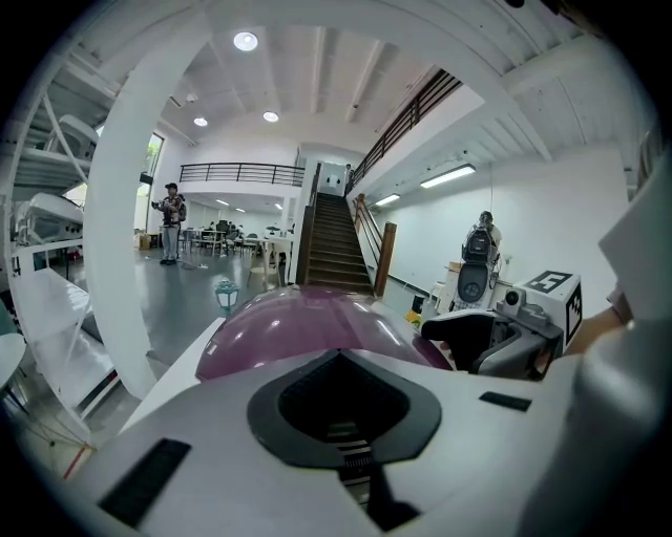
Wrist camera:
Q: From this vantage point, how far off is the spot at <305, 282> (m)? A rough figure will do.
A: 2.58 m
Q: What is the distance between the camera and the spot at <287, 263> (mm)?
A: 2559 mm
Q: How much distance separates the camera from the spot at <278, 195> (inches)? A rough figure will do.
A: 221 in
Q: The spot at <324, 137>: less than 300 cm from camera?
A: no
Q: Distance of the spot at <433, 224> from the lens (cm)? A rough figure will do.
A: 315 cm
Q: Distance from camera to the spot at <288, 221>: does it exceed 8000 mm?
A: no
